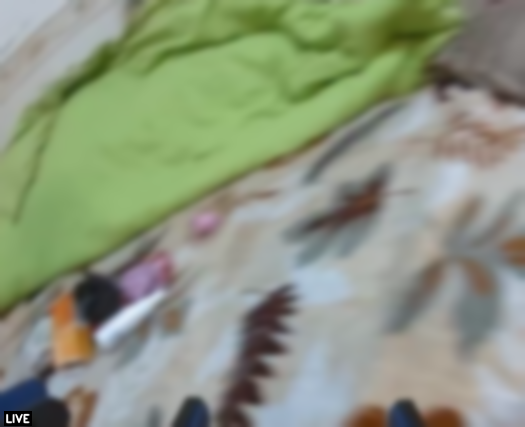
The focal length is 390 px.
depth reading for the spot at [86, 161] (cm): 74.4
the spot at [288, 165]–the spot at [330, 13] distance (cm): 33.6
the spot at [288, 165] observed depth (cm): 58.4
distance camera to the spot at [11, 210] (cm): 76.3
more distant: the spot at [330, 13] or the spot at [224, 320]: spot at [330, 13]
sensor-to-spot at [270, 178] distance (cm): 57.4
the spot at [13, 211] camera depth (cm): 75.9
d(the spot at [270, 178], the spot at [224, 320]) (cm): 27.8
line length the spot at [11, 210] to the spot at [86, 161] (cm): 23.1
